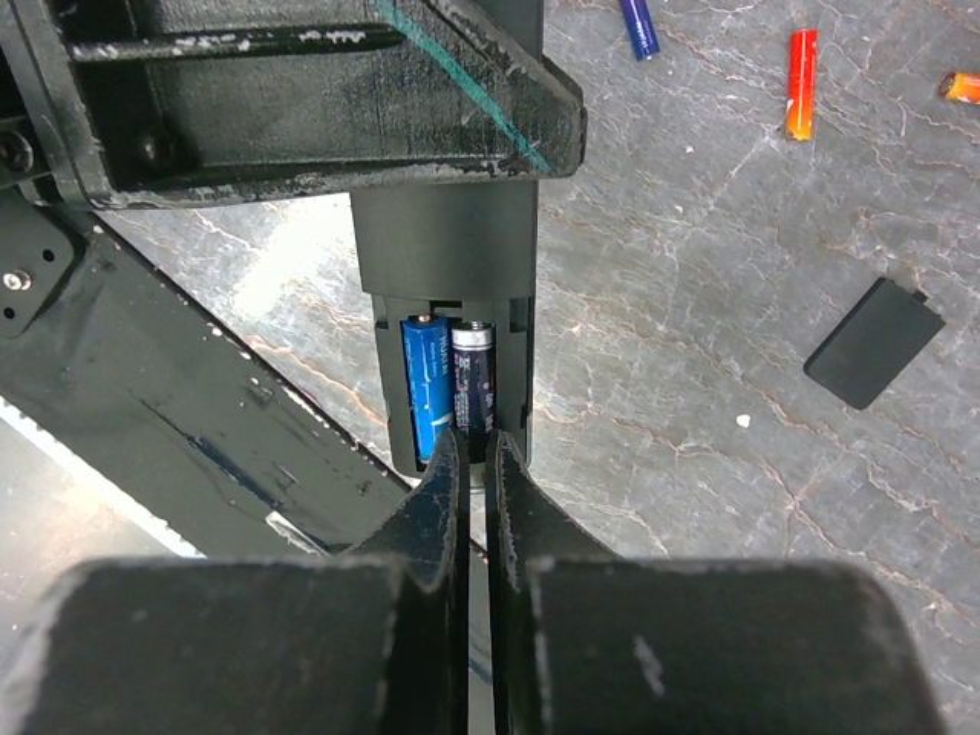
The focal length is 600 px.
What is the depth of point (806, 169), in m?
0.269
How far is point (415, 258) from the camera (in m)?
0.124
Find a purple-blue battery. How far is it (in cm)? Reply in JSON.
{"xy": [648, 42], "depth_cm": 25.0}
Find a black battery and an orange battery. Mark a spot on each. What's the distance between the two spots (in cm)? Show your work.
Black battery: pixel (475, 401), depth: about 14.2 cm
Orange battery: pixel (804, 39), depth: about 24.6 cm
Difference in the image plane: about 19.8 cm
Depth difference = 24.6 - 14.2 = 10.4 cm
Total distance = sqrt(difference in the image plane^2 + depth difference^2) = sqrt(19.8^2 + 10.4^2) = 22.4 cm
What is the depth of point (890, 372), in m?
0.288
